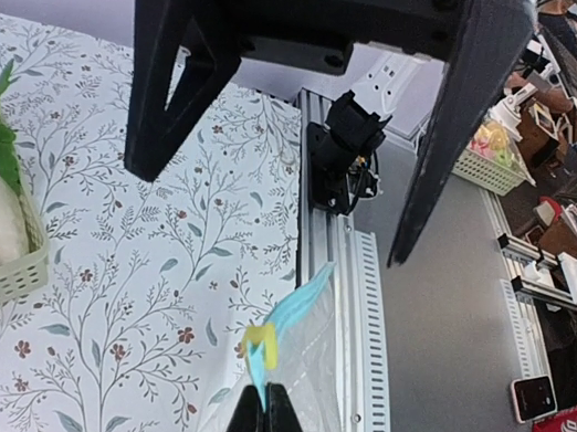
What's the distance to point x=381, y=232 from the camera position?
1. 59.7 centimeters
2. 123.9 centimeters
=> 1
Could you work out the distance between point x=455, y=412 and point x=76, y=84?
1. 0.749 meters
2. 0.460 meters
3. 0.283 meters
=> 1
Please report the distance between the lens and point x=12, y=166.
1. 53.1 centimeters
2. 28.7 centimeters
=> 2
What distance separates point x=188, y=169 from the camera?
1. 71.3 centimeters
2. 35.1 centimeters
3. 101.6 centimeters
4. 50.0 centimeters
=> 4
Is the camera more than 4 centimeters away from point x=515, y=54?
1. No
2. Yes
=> 2
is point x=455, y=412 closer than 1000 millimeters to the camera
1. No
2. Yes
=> 2
